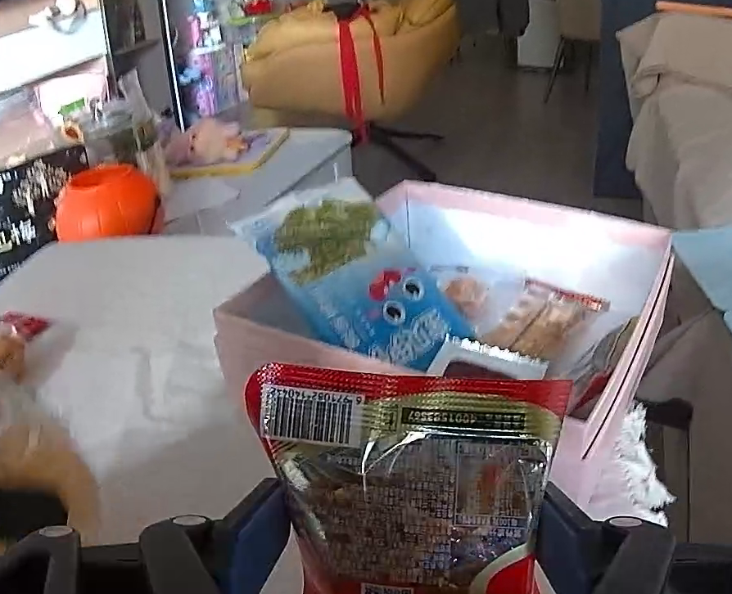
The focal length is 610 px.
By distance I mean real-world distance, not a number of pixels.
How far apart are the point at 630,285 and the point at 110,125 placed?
2.537 ft

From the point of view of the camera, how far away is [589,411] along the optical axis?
23.6cm

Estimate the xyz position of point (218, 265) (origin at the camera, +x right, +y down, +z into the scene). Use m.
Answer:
(-0.122, -0.027, 0.496)

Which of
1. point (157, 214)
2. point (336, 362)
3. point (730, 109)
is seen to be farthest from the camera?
point (730, 109)

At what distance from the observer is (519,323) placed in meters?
0.35

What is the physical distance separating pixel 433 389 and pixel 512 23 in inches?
75.99

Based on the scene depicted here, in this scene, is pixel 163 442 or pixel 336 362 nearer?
pixel 336 362

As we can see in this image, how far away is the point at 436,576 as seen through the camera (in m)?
0.10

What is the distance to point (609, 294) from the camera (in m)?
0.38

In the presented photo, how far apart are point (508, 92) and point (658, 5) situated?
1.78m

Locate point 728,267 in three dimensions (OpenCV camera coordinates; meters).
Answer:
(0.413, -0.042, 0.612)

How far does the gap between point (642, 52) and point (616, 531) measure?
5.721 ft

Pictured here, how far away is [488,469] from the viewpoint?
0.10m

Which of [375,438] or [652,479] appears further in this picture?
[652,479]

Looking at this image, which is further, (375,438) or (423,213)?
(423,213)

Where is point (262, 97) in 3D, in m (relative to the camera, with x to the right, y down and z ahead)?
(-0.333, -0.637, 1.859)

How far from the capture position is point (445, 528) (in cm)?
10.1

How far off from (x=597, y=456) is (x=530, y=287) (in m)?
0.17

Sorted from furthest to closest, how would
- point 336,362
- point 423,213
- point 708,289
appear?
1. point 708,289
2. point 423,213
3. point 336,362

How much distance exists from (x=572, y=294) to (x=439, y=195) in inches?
4.39

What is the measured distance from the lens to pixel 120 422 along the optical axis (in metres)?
0.34

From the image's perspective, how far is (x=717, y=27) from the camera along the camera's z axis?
1.32 meters

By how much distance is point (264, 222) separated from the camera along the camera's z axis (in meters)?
0.33
